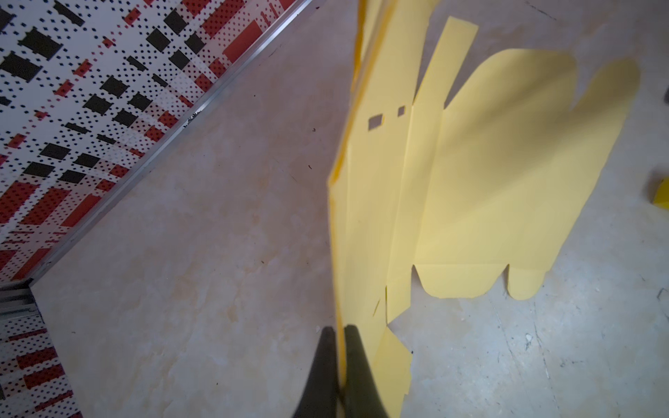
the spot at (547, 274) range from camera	247 millimeters
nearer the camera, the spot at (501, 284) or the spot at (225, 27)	The spot at (501, 284)
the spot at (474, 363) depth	247 millimeters
